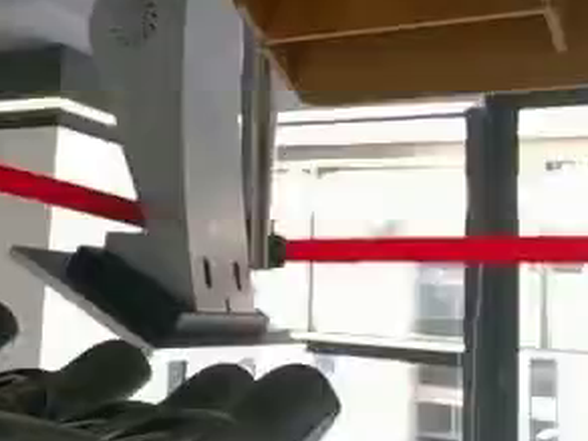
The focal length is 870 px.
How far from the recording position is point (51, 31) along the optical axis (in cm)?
301.7

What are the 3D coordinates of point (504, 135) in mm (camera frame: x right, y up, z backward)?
(793, 338, -3629)

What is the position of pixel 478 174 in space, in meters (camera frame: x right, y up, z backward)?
(0.694, 0.189, -3.637)

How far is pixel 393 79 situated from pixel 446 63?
1.9cm

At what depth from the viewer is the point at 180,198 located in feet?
4.40

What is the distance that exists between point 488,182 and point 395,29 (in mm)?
3377

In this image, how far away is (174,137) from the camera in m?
1.36

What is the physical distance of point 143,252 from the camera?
1.35 m

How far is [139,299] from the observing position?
4.179ft

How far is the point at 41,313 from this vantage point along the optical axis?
10.092 ft

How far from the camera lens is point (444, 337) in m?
3.76

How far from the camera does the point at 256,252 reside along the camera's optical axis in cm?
166.1

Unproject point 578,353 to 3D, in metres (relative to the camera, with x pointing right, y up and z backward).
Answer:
(1.016, -0.482, -3.535)

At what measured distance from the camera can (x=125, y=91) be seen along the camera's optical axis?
1.40 metres
